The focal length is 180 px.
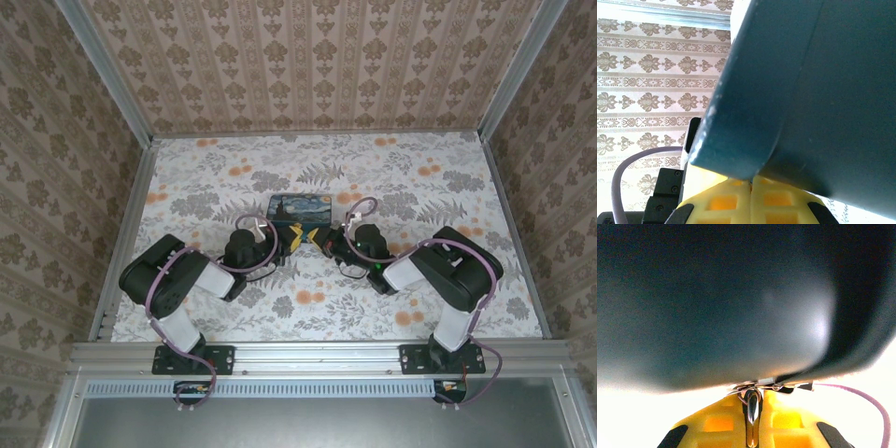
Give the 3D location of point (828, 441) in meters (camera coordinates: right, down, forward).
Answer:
(0.024, 0.031, 0.054)

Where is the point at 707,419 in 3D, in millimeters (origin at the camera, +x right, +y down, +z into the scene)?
(-15, 32, 69)

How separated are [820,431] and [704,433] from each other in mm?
38

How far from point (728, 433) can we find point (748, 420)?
0.046 feet

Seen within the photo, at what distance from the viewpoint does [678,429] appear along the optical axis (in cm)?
6.1

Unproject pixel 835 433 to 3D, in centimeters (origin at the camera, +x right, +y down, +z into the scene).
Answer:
(2.8, 3.1, 5.8)

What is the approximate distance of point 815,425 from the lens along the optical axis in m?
0.062

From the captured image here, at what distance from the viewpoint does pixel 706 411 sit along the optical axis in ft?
0.238

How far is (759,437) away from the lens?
0.188ft

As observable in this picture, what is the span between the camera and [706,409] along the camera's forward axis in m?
0.074

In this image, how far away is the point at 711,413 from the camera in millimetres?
72

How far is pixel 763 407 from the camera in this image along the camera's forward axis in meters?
0.075

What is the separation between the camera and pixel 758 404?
0.255 feet

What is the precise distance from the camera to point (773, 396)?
8.5cm

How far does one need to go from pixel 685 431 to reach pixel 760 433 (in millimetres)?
25
